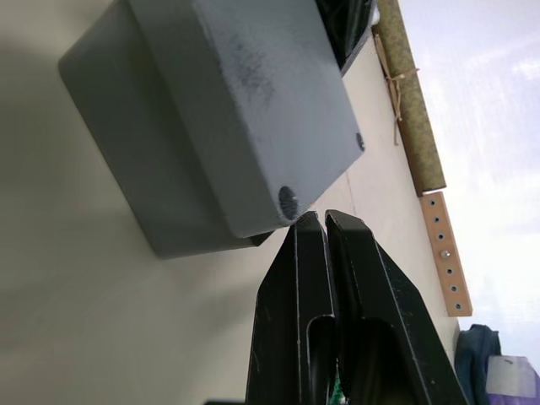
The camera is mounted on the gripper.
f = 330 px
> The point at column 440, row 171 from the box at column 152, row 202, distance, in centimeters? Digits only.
53.7
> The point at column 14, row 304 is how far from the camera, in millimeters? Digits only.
75
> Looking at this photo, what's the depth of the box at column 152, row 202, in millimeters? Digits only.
96
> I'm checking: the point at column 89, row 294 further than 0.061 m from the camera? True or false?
true
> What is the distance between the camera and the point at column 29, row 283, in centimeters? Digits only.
7.8
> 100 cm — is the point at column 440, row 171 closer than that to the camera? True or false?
true
